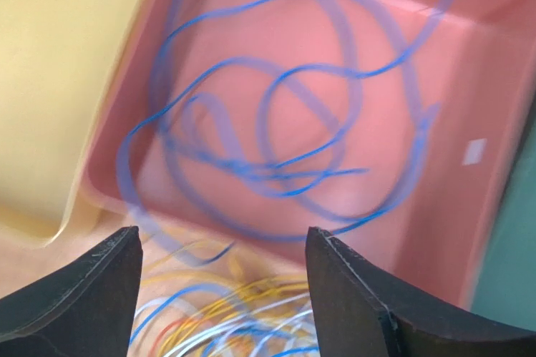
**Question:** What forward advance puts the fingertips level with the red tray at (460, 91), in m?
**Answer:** 0.144

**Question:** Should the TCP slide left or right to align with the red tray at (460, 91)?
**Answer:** right

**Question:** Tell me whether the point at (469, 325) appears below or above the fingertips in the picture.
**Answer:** below

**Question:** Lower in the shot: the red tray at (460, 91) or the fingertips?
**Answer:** the fingertips

